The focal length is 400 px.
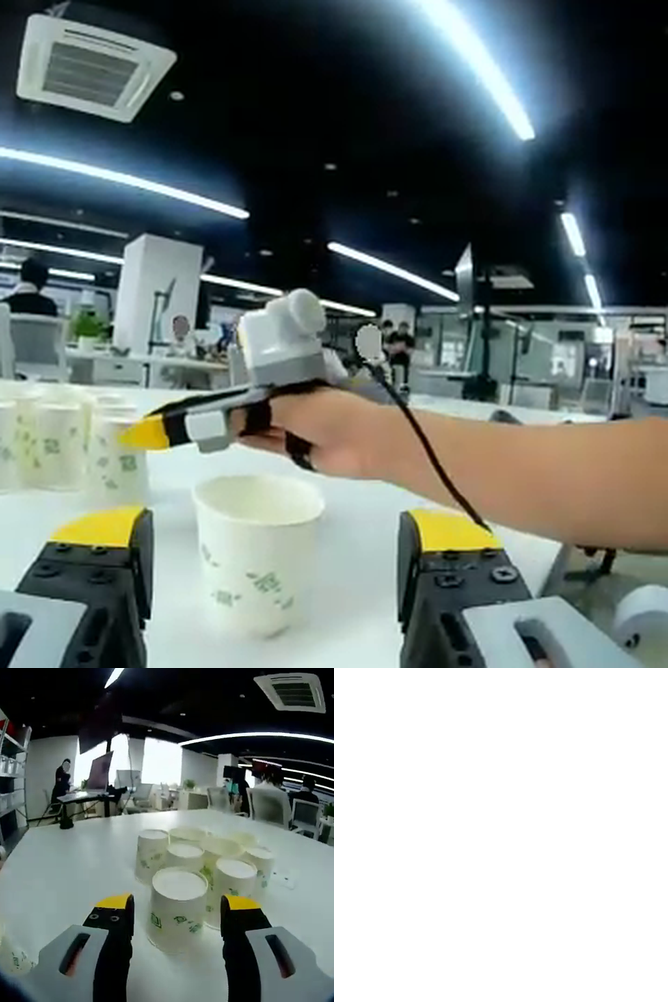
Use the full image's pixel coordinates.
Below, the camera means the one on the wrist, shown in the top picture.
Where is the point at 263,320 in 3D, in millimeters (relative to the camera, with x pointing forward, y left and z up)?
(331, 60, 11)

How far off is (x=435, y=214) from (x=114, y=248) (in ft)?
14.822

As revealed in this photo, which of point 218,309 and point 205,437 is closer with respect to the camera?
point 205,437

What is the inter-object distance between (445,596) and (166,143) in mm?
3847

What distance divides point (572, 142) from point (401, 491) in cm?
332.9

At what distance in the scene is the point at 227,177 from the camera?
12.316 feet

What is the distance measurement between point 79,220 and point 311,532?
19.031ft

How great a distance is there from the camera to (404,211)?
13.928 ft

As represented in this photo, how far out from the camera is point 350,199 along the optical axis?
13.547 ft

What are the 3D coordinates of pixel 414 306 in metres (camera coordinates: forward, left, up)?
(5.646, -1.167, 0.401)

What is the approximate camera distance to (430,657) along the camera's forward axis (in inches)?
2.14

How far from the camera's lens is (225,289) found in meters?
5.390

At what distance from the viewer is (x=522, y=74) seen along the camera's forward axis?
6.565 ft

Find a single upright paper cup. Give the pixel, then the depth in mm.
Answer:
(255, 547), 161 mm

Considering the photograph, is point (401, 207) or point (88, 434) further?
point (401, 207)

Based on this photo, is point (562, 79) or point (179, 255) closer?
point (562, 79)

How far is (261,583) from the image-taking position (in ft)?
0.539

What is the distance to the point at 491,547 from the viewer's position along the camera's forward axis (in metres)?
0.081
